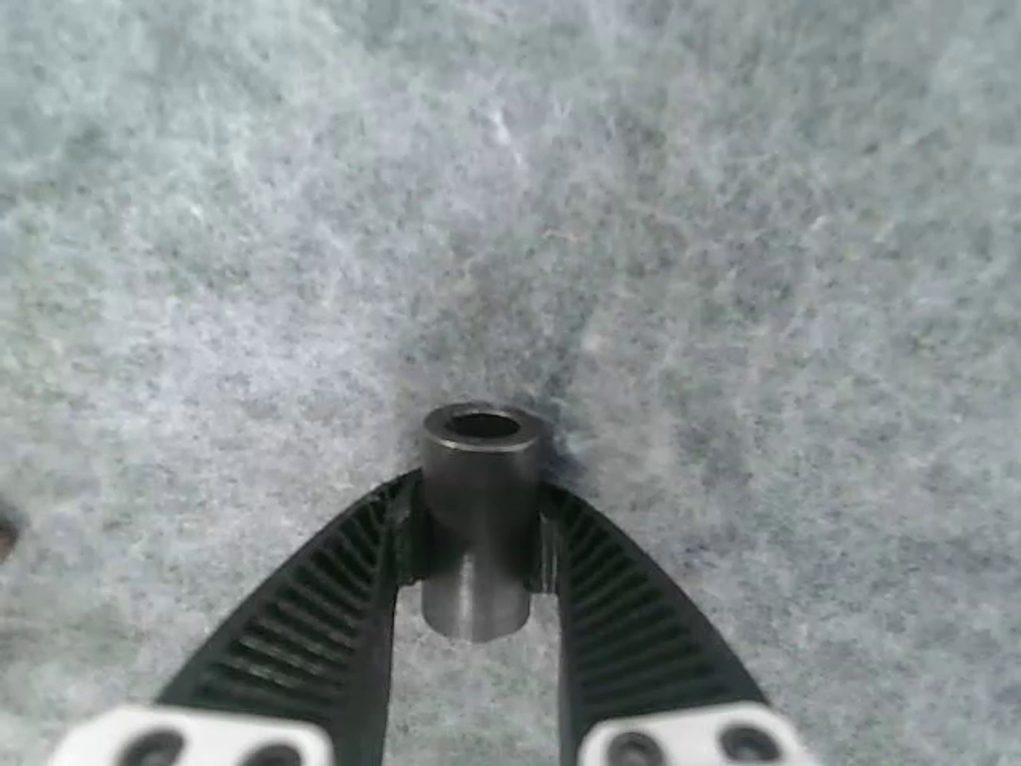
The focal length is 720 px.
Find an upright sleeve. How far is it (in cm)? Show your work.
Pixel: (479, 552)
Edge pixels: (485, 402), (485, 642)
Size in the image = 642 − 402 = 240 px
Real size ≈ 3.8 cm
Depth = focal length × real size / size in the image = 720 × 3.8 / 240 = 11.4 cm
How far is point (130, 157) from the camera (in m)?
0.111
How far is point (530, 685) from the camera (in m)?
0.139
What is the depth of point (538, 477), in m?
0.114
